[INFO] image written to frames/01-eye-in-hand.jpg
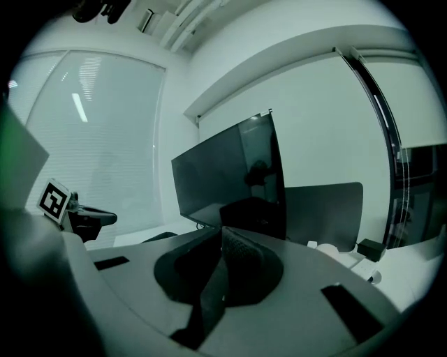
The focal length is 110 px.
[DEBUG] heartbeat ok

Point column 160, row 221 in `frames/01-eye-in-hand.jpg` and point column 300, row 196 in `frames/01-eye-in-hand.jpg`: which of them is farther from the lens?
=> Point column 160, row 221 in `frames/01-eye-in-hand.jpg` is further away.
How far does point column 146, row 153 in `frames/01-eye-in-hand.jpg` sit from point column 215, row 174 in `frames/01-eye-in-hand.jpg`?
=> 70.1 cm or so.
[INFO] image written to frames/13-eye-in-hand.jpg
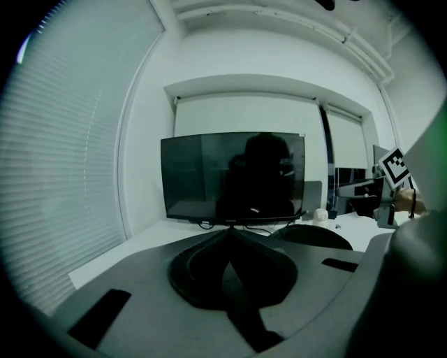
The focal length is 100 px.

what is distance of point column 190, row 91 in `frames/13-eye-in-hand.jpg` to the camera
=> The camera is 70.9 cm from point column 190, row 91 in `frames/13-eye-in-hand.jpg`.
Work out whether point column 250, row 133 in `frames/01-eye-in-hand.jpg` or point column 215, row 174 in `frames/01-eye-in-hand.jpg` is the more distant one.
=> Point column 215, row 174 in `frames/01-eye-in-hand.jpg`, it's more distant.
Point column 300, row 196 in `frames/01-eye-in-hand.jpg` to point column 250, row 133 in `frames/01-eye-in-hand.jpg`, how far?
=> Just about 26.7 cm.
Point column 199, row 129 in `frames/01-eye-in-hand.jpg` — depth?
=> I'd say 100.3 cm.
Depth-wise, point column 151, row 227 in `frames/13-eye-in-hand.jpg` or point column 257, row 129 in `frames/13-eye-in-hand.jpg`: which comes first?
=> The nearer one is point column 151, row 227 in `frames/13-eye-in-hand.jpg`.
